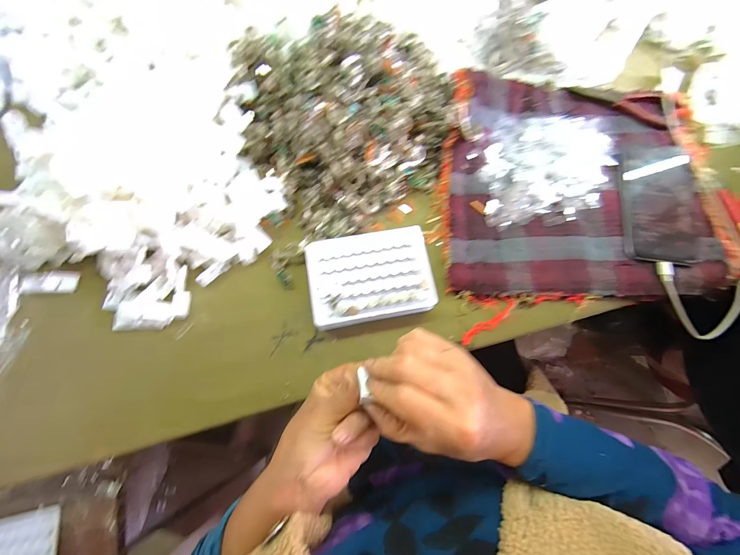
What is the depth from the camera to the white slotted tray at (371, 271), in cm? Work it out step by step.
Edge pixels: (308, 288), (430, 265)
True size parallel to the image plane: about 13.9 cm
Size in the image = sqrt((430 - 308)^2 + (288 - 265)^2) = 124 px
Focal length: about 310 px
Depth = focal length * true size / size in the image = 310 * 13.9 / 124 = 34.8 cm
